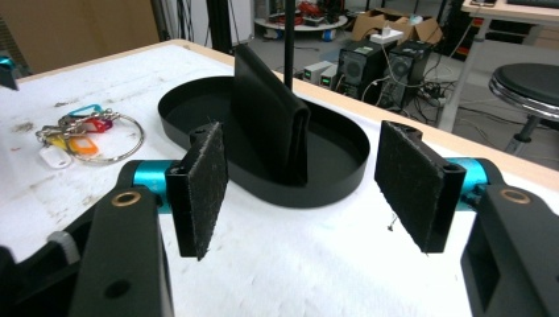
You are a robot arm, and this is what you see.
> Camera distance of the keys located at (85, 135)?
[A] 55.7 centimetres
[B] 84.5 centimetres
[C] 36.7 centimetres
[C]
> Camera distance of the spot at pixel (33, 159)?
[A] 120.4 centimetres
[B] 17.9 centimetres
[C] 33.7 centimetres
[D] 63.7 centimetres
[C]
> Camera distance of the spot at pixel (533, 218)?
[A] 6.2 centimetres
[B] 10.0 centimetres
[A]
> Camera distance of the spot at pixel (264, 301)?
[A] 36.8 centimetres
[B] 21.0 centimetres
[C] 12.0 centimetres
[B]
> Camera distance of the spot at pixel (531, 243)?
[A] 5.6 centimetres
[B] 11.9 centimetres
[A]
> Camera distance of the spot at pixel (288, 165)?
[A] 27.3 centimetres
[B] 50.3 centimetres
[A]
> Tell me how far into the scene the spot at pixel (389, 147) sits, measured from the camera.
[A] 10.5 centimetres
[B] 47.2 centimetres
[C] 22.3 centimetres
[A]
